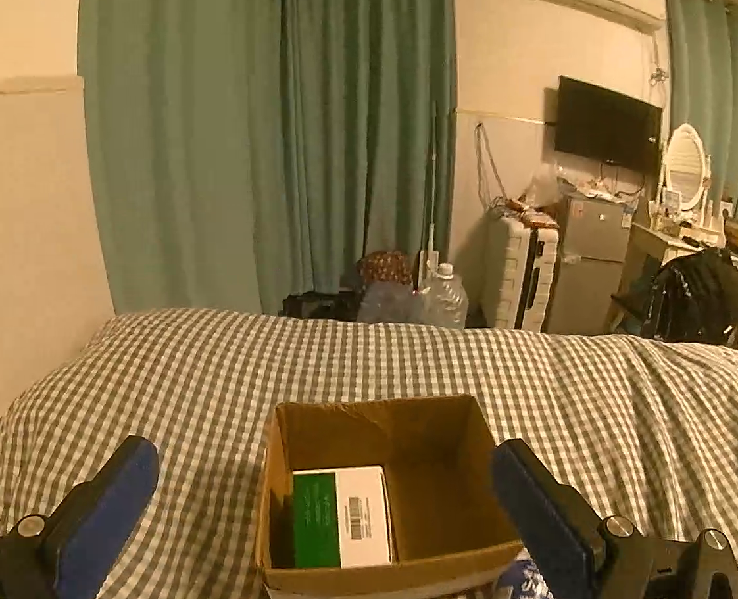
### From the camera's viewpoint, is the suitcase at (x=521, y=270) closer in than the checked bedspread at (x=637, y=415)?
no

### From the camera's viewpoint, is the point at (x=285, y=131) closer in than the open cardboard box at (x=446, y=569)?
no

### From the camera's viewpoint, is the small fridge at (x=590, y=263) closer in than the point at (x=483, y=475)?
no

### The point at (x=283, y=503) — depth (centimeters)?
36.1

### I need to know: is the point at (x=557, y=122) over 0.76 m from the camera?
yes

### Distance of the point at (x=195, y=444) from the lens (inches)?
17.7

